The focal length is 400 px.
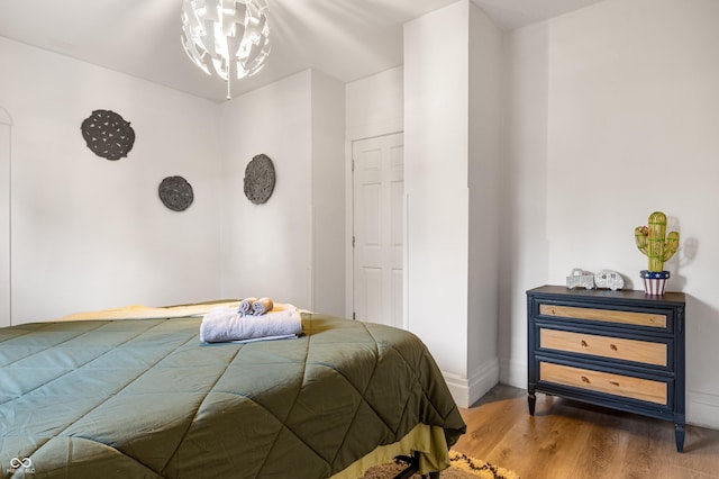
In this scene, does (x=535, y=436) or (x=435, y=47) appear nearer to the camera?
(x=535, y=436)

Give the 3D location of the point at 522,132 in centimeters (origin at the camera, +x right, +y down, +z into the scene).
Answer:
(123, -81, 300)

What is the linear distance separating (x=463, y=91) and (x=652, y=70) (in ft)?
3.80

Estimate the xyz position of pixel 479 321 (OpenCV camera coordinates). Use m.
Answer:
(0.84, 0.57, 2.79)

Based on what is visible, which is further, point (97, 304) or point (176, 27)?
point (97, 304)

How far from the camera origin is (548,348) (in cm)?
243

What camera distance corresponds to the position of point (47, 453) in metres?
0.73

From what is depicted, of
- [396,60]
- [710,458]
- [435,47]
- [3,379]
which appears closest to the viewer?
[3,379]

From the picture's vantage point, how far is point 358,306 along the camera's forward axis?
3947mm

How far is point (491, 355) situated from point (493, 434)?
0.80 m

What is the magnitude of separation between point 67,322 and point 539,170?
9.93 feet

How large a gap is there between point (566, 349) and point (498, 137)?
1584mm

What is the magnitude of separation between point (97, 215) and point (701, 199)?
15.0 feet

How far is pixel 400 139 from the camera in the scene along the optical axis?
3.66 meters

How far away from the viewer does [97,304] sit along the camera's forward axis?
3.59 m

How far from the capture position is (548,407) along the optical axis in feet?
8.54

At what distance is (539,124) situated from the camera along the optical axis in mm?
2928

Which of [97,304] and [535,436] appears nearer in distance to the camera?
[535,436]

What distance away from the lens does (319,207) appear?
150 inches

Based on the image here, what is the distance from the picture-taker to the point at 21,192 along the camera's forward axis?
125 inches

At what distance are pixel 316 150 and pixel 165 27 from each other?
1503mm

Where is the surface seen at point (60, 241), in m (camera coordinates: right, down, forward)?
(-2.53, 0.01, 3.37)

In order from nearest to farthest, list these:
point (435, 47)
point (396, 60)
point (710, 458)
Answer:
point (710, 458) < point (435, 47) < point (396, 60)
